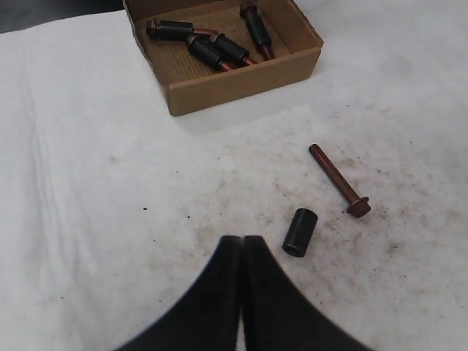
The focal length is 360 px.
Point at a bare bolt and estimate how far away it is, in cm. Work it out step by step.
Position in the image: (338, 180)
Endpoints: (315, 160), (366, 213)
Size in the image = sqrt((366 - 315)**2 + (213 - 160)**2) = 74 px
Real size ~ 6.4 cm
Distance from the camera = focal length * real size / size in the image = 360 * 6.4 / 74 = 31.1 cm
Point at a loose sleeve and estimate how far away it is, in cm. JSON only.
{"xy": [299, 232], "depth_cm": 26.9}
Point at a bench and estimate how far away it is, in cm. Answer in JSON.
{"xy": [110, 220], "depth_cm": 27.9}
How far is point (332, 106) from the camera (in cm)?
36.0
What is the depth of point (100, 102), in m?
0.339
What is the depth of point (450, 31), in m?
0.438
